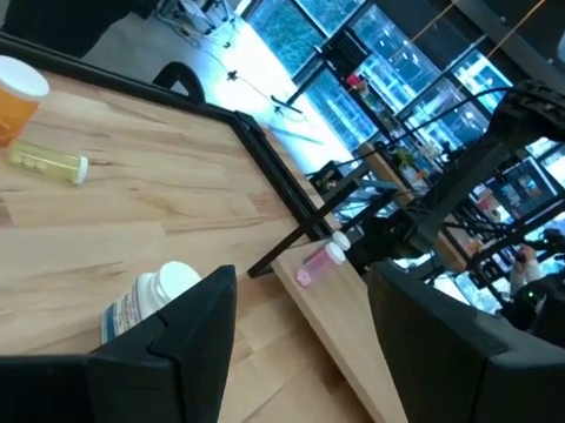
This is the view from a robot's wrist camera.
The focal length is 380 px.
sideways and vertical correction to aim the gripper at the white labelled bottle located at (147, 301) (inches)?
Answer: 3.7 inches to the left and 3.5 inches down
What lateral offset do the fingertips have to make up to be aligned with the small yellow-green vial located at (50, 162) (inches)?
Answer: 8.3 inches to the left
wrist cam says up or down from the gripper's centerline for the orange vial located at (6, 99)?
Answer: up
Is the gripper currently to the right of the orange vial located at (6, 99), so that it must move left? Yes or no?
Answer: yes
